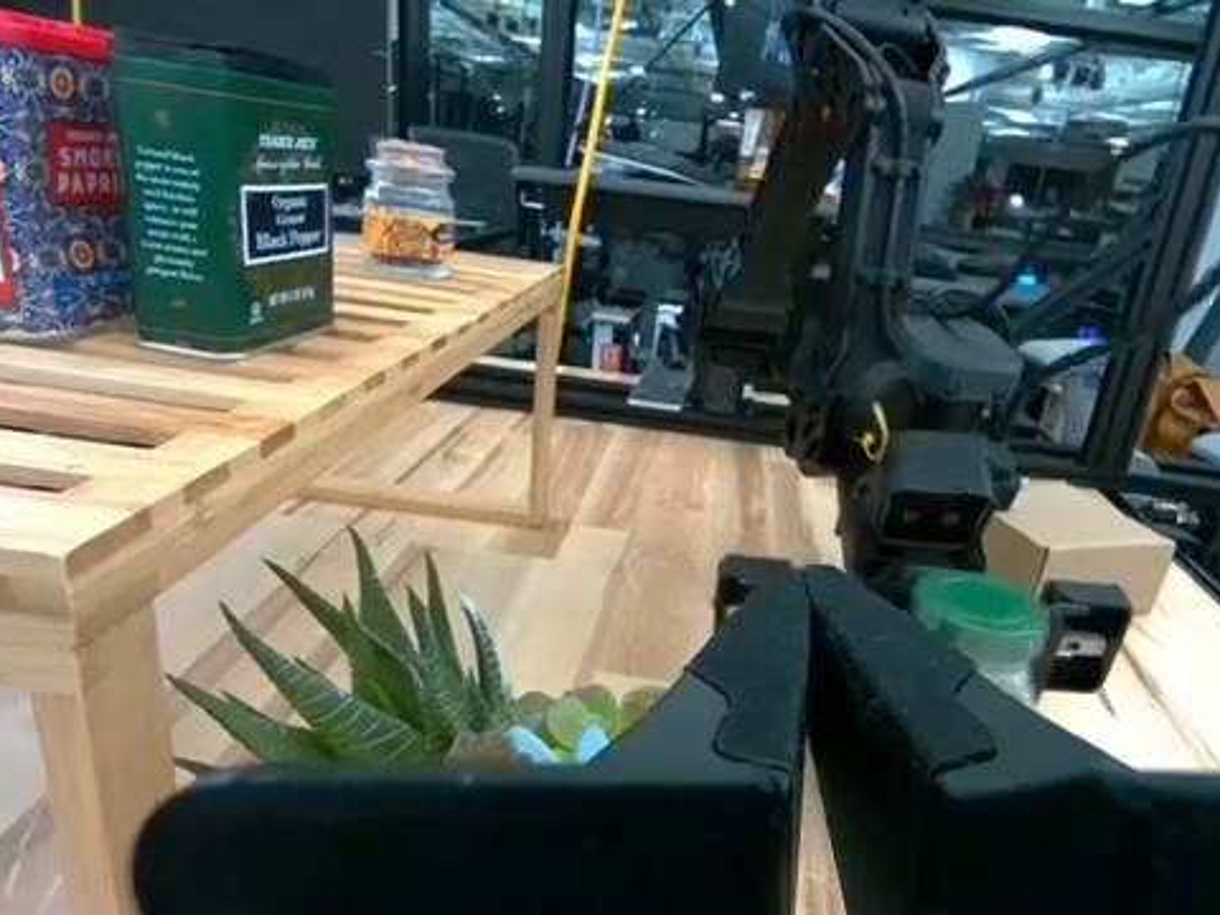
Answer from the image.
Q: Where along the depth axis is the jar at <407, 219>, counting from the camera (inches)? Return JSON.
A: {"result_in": 14.5}
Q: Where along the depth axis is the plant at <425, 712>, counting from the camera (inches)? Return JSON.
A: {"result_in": 8.1}
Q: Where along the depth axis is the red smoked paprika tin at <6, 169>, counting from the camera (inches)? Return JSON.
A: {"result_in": 8.0}
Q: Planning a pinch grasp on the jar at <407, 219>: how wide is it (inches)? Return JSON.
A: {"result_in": 1.5}
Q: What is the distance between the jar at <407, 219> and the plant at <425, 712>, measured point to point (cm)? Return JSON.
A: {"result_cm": 24.6}
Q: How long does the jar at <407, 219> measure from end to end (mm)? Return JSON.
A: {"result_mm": 56}
